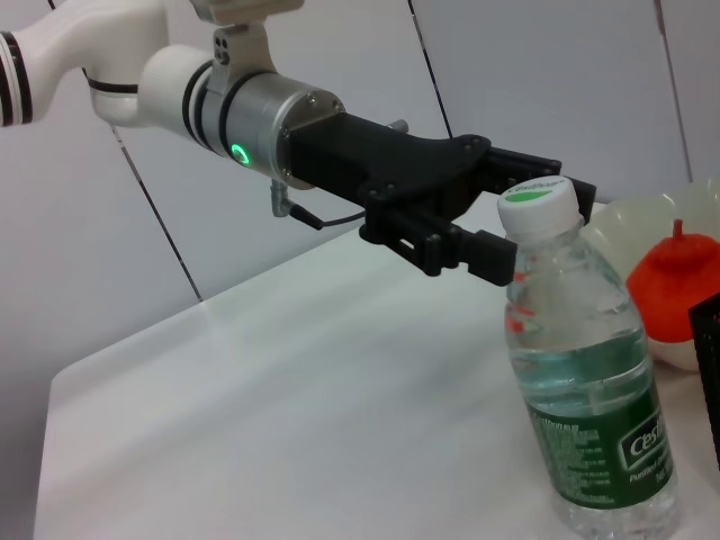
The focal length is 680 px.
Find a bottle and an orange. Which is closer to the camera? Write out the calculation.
Bottle: at (591, 388), depth ≈ 29.7 cm
Orange: at (675, 282), depth ≈ 42.1 cm
Comparison: 29.7 < 42.1
Closer: bottle
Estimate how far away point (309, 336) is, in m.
0.67
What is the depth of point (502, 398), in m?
0.47
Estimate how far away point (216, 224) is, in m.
0.87
